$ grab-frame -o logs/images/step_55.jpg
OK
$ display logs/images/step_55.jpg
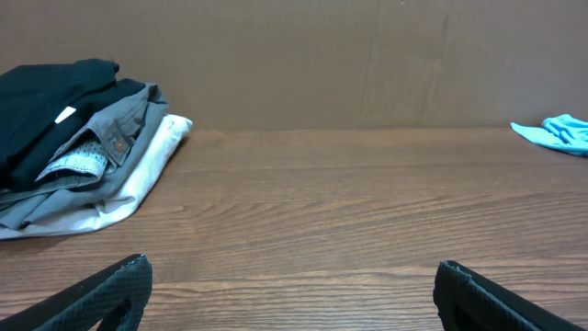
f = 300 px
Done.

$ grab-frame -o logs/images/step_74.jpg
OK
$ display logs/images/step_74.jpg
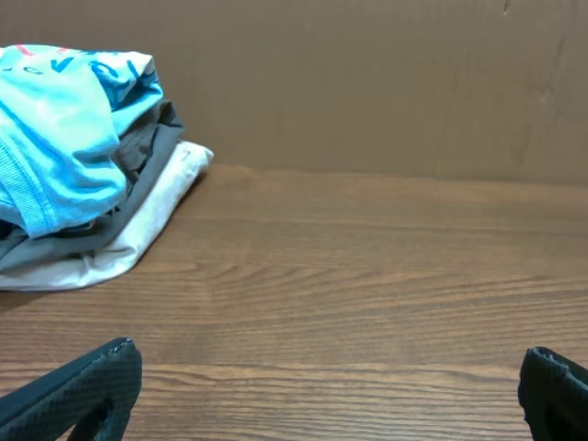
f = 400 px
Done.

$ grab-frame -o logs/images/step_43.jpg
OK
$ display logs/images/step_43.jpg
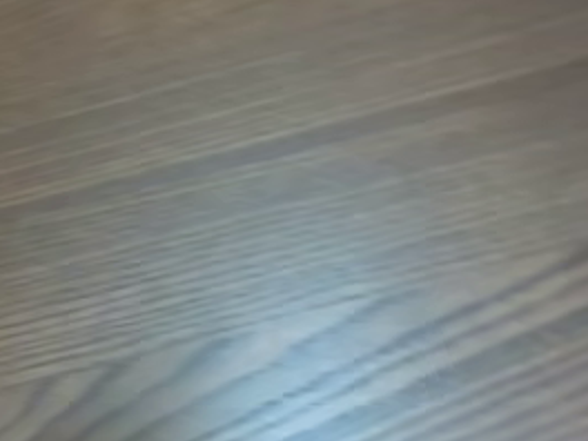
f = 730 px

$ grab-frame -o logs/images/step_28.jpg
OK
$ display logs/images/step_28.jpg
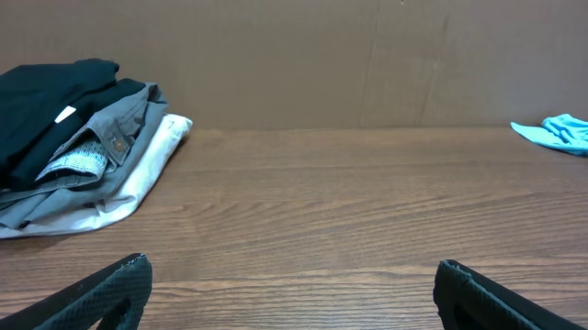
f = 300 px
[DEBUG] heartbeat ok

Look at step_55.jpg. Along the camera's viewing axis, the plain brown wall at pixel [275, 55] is 54.8 cm out.
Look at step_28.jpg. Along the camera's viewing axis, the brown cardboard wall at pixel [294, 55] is 55.3 cm out.
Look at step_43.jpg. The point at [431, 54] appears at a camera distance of 40.6 cm.
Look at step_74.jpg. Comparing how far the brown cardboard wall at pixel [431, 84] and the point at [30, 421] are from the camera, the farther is the brown cardboard wall at pixel [431, 84].
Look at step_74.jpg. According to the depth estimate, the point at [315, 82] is 55.5 cm from the camera.
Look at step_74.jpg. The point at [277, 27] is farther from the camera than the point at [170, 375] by 22.7 cm.
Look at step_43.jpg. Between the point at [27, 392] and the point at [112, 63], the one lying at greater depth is the point at [112, 63].
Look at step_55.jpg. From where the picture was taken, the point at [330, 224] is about 37.2 cm away.
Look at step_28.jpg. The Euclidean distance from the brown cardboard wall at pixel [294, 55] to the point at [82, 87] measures 34.0 cm.
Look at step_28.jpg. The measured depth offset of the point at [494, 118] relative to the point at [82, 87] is 31.5 cm.
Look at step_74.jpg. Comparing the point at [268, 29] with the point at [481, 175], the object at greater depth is the point at [481, 175].
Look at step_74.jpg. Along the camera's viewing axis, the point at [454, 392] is 28.1 cm out.
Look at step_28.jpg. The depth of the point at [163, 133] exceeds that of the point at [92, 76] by 7.0 cm.
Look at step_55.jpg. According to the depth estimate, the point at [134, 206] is 36.8 cm from the camera.
